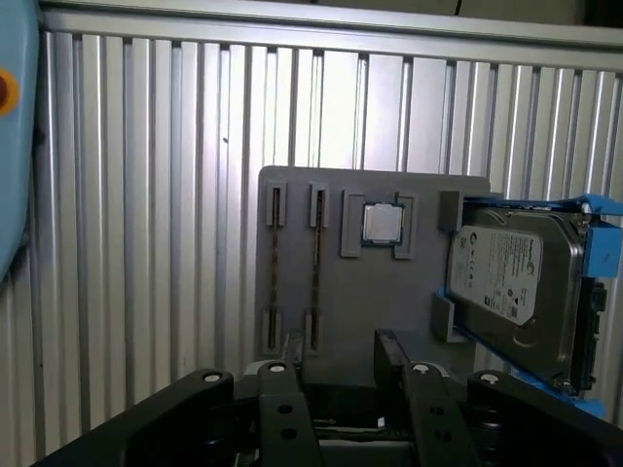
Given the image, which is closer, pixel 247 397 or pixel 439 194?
pixel 247 397

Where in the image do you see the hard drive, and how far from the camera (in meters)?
(511, 282), 0.253 meters

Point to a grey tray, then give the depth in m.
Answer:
(409, 322), 0.352 m

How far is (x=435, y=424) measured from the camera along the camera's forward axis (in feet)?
0.278

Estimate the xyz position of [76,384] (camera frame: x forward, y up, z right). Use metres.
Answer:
(0.344, -0.133, -0.213)

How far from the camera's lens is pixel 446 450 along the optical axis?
0.075 metres

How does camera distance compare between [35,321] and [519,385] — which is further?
[35,321]

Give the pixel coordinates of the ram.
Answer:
(316, 268)

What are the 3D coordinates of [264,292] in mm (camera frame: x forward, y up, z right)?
(339, -48, -42)

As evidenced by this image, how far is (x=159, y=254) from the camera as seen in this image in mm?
337

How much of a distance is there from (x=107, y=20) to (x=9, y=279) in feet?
0.772

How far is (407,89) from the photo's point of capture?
33.7 cm

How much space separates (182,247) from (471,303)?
0.807 ft

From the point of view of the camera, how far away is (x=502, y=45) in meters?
0.338

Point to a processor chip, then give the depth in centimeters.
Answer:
(382, 224), 32.9 centimeters

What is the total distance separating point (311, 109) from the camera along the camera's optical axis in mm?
333

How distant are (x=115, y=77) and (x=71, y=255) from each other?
15.7 centimetres

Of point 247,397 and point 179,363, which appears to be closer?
point 247,397

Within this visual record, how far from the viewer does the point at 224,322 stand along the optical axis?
34.7 cm

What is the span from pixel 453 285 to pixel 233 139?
228 millimetres

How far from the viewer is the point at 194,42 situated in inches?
12.61
